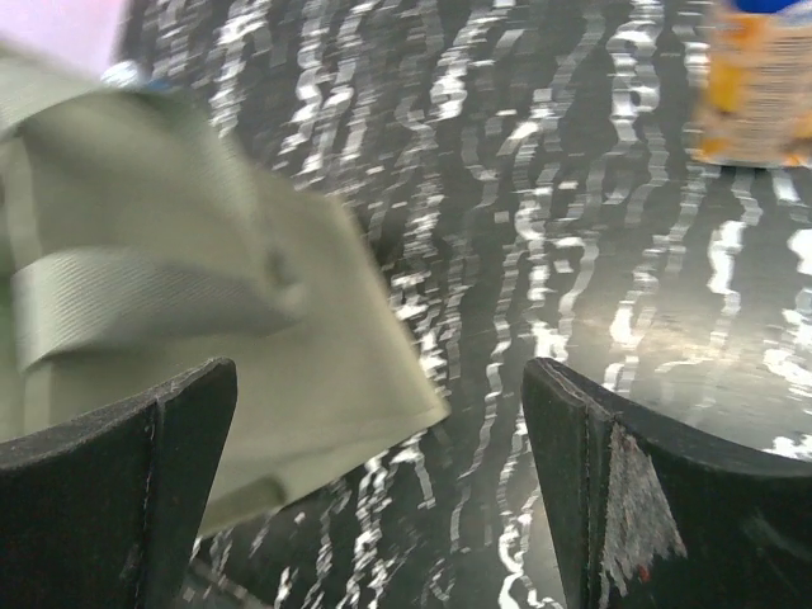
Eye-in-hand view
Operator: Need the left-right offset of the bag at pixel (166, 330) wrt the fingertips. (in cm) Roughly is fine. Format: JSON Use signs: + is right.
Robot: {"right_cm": -10}
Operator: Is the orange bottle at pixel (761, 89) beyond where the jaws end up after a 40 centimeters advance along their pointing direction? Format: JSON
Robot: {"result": false}
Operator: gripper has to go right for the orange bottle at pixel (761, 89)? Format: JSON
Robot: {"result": true}
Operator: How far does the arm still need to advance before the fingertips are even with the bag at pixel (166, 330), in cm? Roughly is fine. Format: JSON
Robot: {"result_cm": 6}
